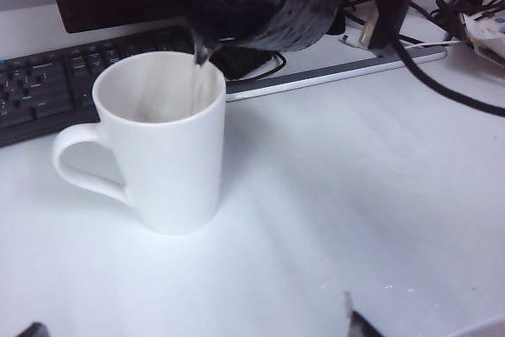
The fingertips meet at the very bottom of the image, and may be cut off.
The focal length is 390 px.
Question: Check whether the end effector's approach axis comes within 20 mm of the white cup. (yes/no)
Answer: No.

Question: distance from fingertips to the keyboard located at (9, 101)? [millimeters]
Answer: Around 394 mm.

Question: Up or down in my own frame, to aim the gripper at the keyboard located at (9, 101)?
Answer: Down.

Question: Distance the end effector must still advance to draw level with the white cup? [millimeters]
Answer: Around 153 mm.

